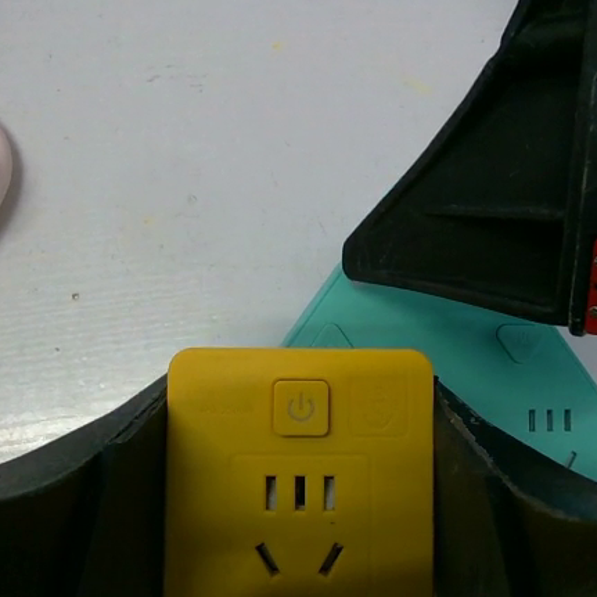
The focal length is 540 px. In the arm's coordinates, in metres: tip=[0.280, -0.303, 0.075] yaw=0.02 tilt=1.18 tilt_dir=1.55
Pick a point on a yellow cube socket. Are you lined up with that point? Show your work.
Yellow cube socket: at (299, 460)
Where the gripper would land, going straight down: (308, 386)
Gap right in the image ≈ -0.002 m
Gap up in the image ≈ -0.021 m
Image right, in the arm's axes = (cos(yaw), sin(yaw)) = (cos(0.02), sin(0.02)) = (1.000, 0.020)
Image up, in the arm's axes = (-sin(yaw), cos(yaw)) = (-0.020, 1.000)
Move = gap right × image right + gap up × image up = -0.002 × (1.000, 0.020) + (-0.021) × (-0.020, 1.000) = (-0.002, -0.021) m
New position = tip + move = (0.280, -0.303) + (-0.002, -0.021) = (0.278, -0.324) m
Length of the move = √((-0.002)² + (-0.021)²) = 0.021 m
Lined up (within 0.02 m)? 0.021 ≥ 0.02, so no
